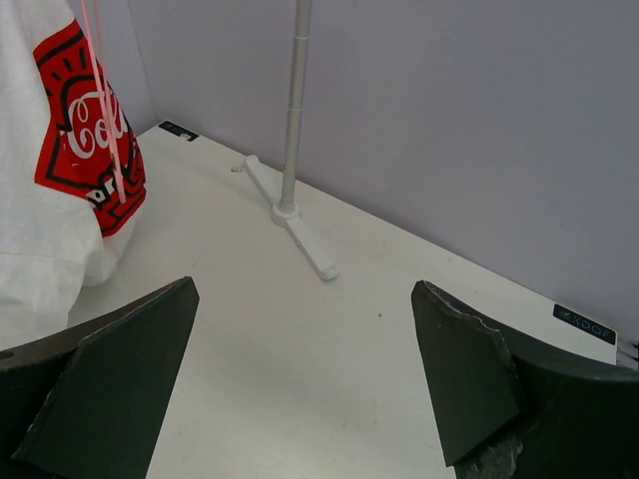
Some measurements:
* **the surface at (190, 132) compared to the surface at (364, 447), nearer:** The surface at (364, 447)
* **the surface at (130, 116) compared to the surface at (148, 376), nearer:** The surface at (148, 376)
* **the surface at (179, 289) compared to the surface at (162, 113), nearer:** The surface at (179, 289)
* **the surface at (247, 141) depth (from camera):** 92 cm
* **distance from the surface at (179, 289) to the surface at (148, 376):** 3 cm
* **the surface at (247, 141) distance from the surface at (190, 132):** 17 cm
* **direct distance the surface at (162, 113)–the surface at (364, 447):** 90 cm
